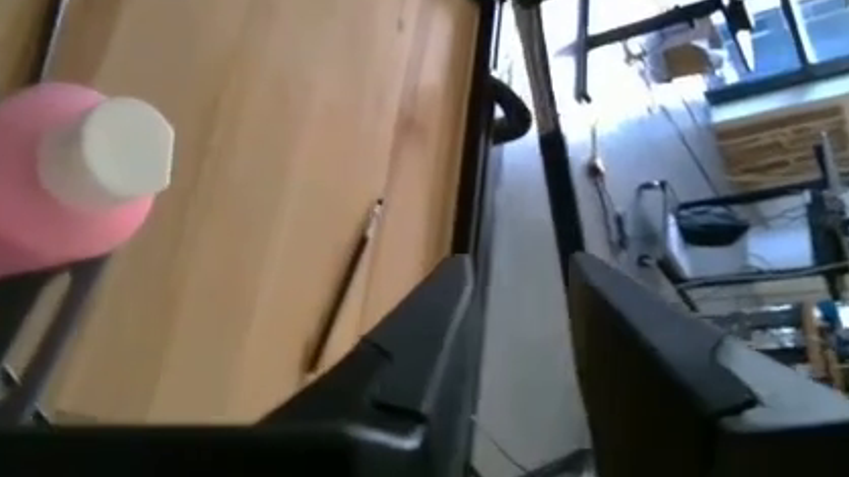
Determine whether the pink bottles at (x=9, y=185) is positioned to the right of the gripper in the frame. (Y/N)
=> N
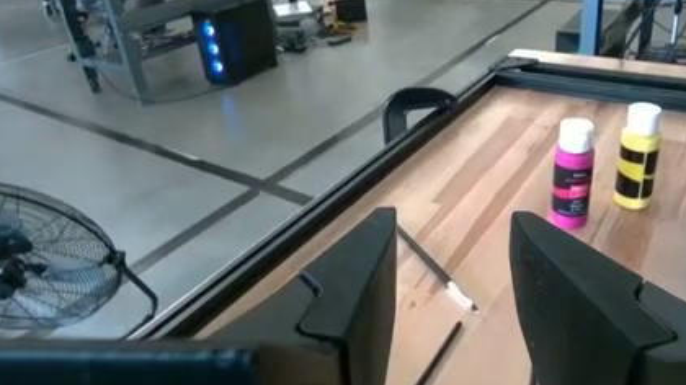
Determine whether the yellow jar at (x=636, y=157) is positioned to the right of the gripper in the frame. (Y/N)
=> Y
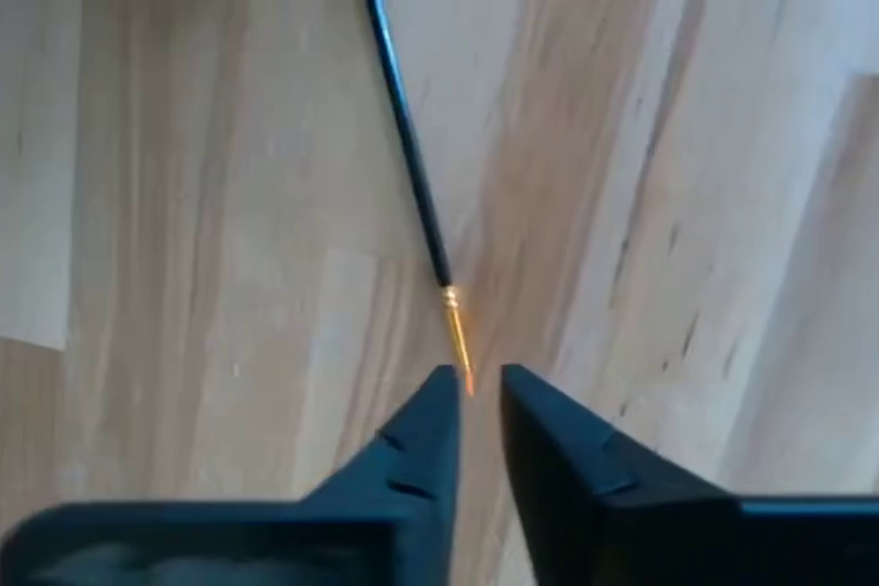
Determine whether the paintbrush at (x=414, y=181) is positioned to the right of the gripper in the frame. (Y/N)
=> N
